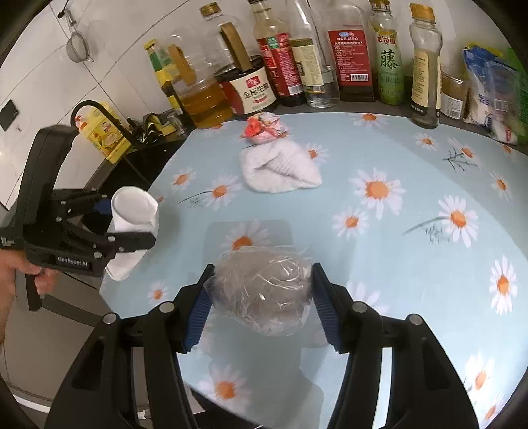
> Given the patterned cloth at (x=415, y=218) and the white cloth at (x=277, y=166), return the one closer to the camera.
The patterned cloth.
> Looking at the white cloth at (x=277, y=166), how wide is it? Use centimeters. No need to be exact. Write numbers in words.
Eight centimetres.
